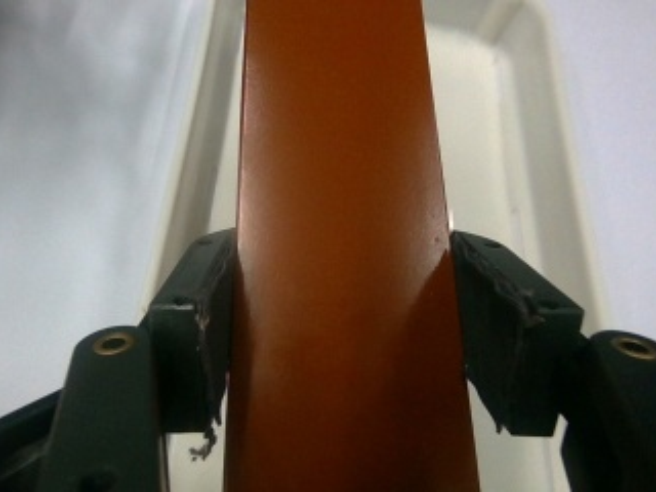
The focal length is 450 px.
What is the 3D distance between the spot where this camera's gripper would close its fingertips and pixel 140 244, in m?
0.142

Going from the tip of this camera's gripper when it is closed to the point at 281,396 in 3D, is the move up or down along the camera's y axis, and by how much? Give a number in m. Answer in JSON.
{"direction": "down", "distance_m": 0.020}

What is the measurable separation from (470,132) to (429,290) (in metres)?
0.224

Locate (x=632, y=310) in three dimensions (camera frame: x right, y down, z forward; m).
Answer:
(0.170, 0.036, 0.260)

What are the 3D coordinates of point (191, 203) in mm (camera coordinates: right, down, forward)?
(-68, -21, 218)

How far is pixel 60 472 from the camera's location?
43 mm

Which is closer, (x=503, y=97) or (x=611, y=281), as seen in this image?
(x=611, y=281)

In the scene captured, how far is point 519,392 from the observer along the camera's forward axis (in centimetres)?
7.1

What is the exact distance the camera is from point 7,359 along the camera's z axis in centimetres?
18.7

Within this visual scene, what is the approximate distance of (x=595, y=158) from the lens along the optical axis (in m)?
0.298

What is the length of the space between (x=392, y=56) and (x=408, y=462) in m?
0.083

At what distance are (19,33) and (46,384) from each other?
20.3cm

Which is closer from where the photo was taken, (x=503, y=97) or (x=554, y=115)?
(x=554, y=115)

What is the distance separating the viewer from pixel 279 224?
0.088m

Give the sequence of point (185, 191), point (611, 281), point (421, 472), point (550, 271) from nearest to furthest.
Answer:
point (421, 472)
point (185, 191)
point (550, 271)
point (611, 281)

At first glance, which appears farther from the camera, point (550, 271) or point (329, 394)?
point (550, 271)

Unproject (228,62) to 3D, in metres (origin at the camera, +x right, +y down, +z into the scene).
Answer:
(-0.060, -0.110, 0.264)

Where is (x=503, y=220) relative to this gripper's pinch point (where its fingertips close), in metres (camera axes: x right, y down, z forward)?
(0.099, -0.021, 0.151)

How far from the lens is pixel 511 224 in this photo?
263mm

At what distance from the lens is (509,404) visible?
73 mm

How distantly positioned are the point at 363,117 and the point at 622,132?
0.292 m

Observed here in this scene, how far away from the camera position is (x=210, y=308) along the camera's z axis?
0.070 meters

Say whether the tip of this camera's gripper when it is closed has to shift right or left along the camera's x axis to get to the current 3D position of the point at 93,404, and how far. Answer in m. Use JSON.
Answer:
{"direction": "left", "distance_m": 0.029}

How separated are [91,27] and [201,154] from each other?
116 millimetres

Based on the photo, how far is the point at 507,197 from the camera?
0.884ft

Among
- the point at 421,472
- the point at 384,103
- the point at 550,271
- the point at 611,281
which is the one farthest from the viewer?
the point at 611,281

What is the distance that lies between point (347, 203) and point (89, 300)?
16.7 centimetres
